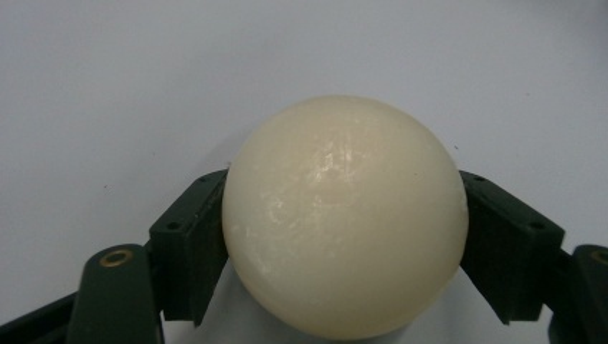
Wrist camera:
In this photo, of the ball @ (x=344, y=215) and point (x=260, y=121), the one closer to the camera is the ball @ (x=344, y=215).
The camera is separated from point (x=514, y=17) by 15.0 cm.
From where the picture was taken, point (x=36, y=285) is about 10.0 cm away.
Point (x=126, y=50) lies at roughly 13.7 cm from the camera.
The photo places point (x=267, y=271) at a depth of 6.6 cm.
